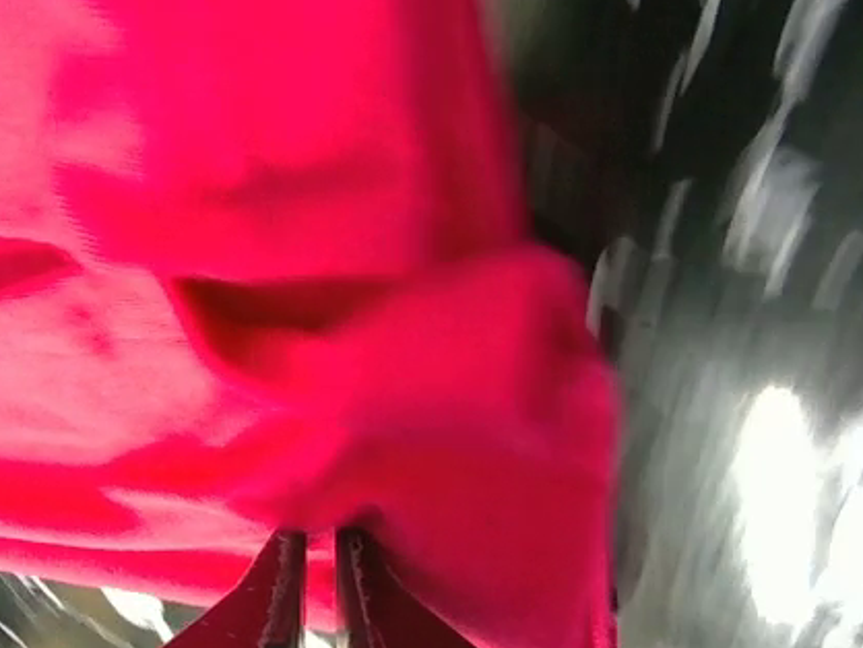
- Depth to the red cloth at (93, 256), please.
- 11.8 centimetres
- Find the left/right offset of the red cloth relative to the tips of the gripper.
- Left 3.2 centimetres
